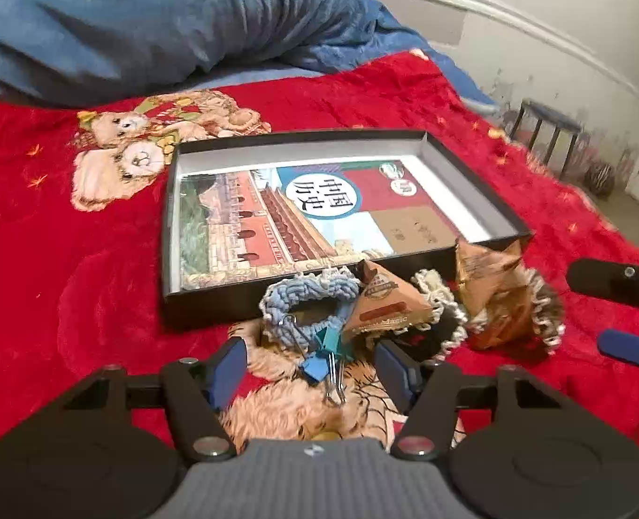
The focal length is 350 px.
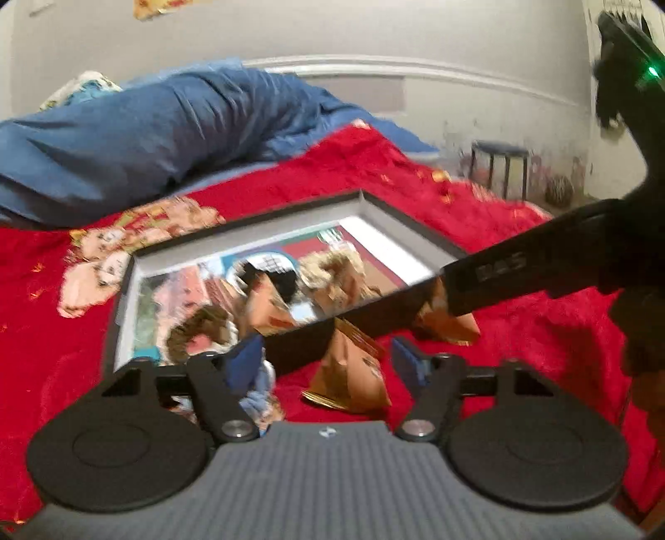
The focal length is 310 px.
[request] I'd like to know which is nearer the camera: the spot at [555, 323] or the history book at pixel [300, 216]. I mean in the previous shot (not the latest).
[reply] The spot at [555, 323].
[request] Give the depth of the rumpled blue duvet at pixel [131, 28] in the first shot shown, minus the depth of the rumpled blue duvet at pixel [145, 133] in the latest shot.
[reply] -82 millimetres.
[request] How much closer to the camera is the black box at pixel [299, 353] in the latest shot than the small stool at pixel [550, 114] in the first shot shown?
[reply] 943 millimetres.
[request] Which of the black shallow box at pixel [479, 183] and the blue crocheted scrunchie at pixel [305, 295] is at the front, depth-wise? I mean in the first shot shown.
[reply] The blue crocheted scrunchie.
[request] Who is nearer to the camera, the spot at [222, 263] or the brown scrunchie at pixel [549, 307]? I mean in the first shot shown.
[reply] The brown scrunchie at pixel [549, 307].
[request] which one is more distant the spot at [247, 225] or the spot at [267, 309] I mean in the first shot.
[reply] The spot at [247, 225].
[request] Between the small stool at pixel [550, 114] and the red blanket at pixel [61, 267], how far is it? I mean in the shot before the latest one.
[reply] 1633 millimetres.
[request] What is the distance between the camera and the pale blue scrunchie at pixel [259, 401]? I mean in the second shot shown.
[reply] 185 millimetres.
